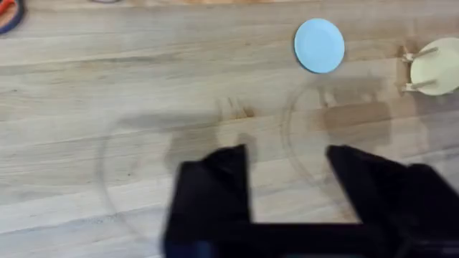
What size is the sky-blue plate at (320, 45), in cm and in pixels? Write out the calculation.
Actual size ≈ 11.7 cm
Edges: (318, 18), (318, 73)
Size in pixels = 73 - 18 = 55 px
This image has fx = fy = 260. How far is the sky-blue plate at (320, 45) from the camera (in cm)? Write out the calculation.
Depth = focal length * actual size / size in pixels = 260 * 11.7 / 55 = 55.3 cm
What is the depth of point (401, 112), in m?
0.593
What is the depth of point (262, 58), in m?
0.530
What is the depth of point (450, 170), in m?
0.615
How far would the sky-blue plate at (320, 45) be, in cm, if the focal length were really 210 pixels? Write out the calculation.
Depth = focal length * actual size / size in pixels = 210 * 11.7 / 55 = 44.7 cm
